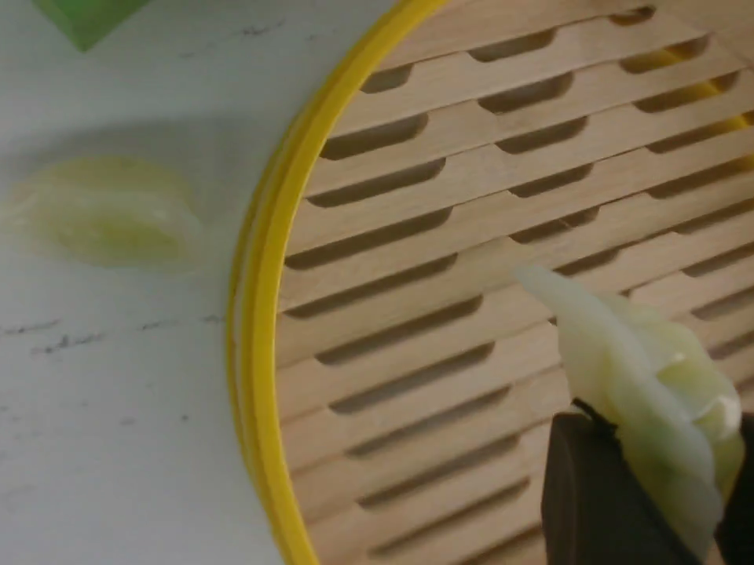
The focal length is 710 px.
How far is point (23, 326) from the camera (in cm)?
20.5
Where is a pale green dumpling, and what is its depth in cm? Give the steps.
Pixel: (644, 375)
Edges: (606, 417), (701, 346)
Apparent size = sqrt((701 - 606)^2 + (417 - 346)^2) = 119 px
Actual size: about 1.8 cm
Depth = focal length * actual size / apparent size = 710 * 1.8 / 119 = 10.7 cm
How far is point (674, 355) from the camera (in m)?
0.109
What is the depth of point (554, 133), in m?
0.221
